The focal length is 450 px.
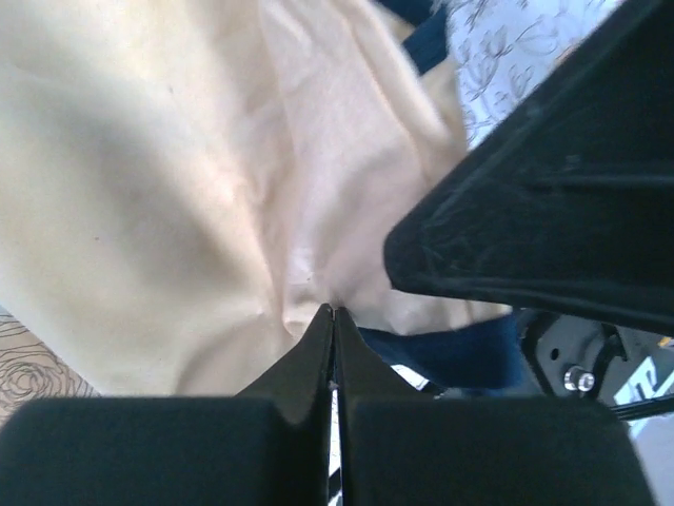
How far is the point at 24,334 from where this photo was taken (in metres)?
0.14

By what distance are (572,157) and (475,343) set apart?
0.05 meters

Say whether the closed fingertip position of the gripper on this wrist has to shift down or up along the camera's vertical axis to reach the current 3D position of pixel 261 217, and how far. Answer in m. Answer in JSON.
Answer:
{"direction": "up", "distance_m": 0.033}

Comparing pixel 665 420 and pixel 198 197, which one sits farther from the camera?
pixel 665 420

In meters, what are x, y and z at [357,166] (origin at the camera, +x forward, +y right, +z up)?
(0.116, 0.005, 0.022)

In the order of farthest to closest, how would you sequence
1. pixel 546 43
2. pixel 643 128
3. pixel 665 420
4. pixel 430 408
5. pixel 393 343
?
pixel 665 420 > pixel 546 43 > pixel 393 343 > pixel 643 128 > pixel 430 408

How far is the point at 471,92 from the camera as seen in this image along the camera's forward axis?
195 mm

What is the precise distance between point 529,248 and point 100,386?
0.13 meters

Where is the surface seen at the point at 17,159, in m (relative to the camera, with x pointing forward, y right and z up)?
(0.130, -0.092, 0.027)

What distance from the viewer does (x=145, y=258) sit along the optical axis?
0.481ft

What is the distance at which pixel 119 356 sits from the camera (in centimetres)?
14.3

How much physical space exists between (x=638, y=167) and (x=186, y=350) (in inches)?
5.33

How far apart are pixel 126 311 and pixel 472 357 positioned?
106 mm

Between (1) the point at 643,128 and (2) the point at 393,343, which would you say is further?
(2) the point at 393,343

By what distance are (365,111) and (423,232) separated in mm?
38

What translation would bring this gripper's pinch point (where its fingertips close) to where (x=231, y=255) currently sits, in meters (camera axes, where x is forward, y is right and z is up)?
(0.007, -0.036, 0.019)

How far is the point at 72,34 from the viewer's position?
5.29 inches

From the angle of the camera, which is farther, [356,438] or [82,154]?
[82,154]

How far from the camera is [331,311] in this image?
140 millimetres

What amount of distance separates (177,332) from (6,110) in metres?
0.08

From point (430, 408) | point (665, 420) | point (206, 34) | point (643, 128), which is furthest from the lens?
point (665, 420)

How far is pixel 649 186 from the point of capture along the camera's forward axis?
0.07 meters

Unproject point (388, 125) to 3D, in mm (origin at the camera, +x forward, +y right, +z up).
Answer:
(108, 12, 30)

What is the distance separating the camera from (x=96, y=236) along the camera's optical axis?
0.14 meters

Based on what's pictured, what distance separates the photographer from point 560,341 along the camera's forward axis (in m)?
0.22

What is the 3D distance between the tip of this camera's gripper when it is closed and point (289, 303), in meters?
0.02

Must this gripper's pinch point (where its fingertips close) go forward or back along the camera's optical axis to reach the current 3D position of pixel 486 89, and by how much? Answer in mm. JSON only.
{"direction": "forward", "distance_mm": 48}
